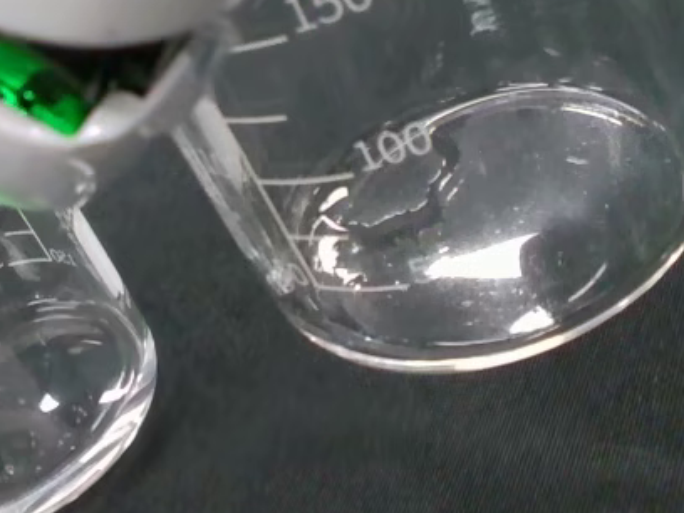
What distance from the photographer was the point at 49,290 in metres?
0.23

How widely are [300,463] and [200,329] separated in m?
0.05

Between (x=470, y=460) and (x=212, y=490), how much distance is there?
47 millimetres

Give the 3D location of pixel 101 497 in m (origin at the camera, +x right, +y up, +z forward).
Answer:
(-0.046, -0.046, 0.194)

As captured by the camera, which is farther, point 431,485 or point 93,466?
point 93,466

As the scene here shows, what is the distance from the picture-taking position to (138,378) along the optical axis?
213 mm

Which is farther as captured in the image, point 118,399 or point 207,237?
point 207,237

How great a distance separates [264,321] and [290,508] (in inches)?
1.88

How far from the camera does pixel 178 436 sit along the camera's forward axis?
19.9 cm

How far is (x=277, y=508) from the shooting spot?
18.1cm

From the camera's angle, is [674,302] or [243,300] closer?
[674,302]

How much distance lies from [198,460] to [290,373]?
25 mm

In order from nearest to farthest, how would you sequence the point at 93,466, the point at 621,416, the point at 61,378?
1. the point at 621,416
2. the point at 93,466
3. the point at 61,378

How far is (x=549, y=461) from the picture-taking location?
0.567 feet

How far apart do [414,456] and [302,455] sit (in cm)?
2.1

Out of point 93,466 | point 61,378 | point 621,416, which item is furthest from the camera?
point 61,378

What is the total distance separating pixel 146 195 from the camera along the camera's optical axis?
26.3 centimetres

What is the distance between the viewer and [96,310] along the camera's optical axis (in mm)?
228

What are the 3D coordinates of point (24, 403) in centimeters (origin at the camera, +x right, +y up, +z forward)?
(-6.8, -3.1, 21.6)

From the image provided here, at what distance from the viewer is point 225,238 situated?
0.791 feet

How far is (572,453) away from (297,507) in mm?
47

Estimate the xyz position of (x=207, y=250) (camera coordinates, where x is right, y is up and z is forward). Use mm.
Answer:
(-32, 1, 239)

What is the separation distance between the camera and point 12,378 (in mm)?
222
